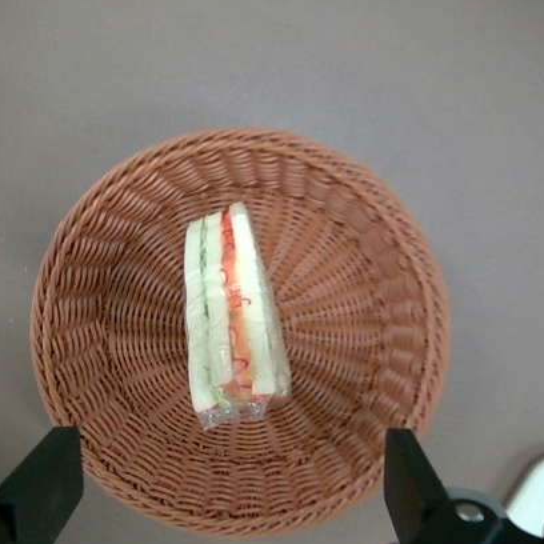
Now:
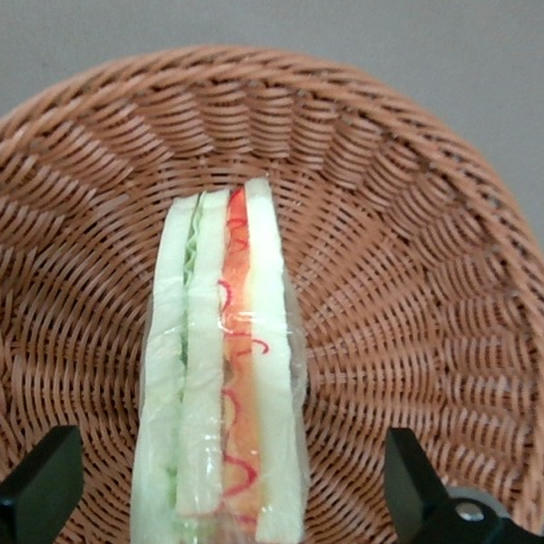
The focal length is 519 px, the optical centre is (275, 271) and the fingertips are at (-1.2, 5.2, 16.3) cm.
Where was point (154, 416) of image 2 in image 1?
[194, 344]
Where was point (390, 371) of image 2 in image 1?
[341, 308]
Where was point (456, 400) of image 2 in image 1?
[389, 321]
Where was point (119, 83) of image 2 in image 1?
[146, 163]
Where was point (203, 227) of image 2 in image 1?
[208, 238]
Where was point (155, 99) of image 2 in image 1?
[168, 168]
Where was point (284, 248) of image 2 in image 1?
[260, 242]
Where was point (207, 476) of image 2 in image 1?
[223, 366]
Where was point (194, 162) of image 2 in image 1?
[197, 196]
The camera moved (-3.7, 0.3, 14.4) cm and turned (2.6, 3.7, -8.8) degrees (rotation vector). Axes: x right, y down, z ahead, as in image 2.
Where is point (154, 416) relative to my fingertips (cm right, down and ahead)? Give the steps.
In image 1: (194, 344)
Lens distortion: small
Corrected for the turn = (194, 344) rotated by (-2.6, -3.7, 8.8) degrees = (146, 353)
Shift in y = 353 - 416 = -63 px
Pixels from centre = 353 - 271 = 82 px
Depth = (focal length * move down - pixels from centre * move ahead) / shift = (519 * 0.3 - 82 * 14.4) / (-63) = (155.7 - 1180.8) / (-63) = -1025.1 / (-63) = 16.3 cm
Right of the camera = (x - centre x) * depth / focal length = (154 - 275) * 16.3 / 519 = -3.8 cm
Down from the camera = (y - centre y) * depth / focal length = (416 - 271) * 16.3 / 519 = 4.6 cm
From the fingertips = (right, down, depth) - fingertips = (-3.8, 4.6, 16.3) - (-1.2, 5.2, 16.3) = (-2.6, -0.6, 0.0) cm
Between the fingers? maybe
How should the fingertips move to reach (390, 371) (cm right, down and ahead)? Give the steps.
In image 1: (341, 308)
Lens distortion: small
Corrected for the turn = (341, 308) rotated by (-2.6, -3.7, 8.8) degrees = (299, 339)
Shift in x = 299 - 390 = -91 px
Pixels from centre = 299 - 275 = 24 px
Depth = (focal length * move right - pixels from centre * move ahead) / shift = (519 * (-3.7) - 24 * 14.4) / (-91) = (-1920.3 - 345.6) / (-91) = -2265.9 / (-91) = 24.9 cm
Right of the camera = (x - centre x) * depth / focal length = (390 - 275) * 24.9 / 519 = 5.5 cm
Down from the camera = (y - centre y) * depth / focal length = (371 - 271) * 24.9 / 519 = 4.8 cm
From the fingertips = (right, down, depth) - fingertips = (5.5, 4.8, 24.9) - (-1.2, 5.2, 16.3) = (6.7, -0.4, 8.6) cm
Between the fingers? no
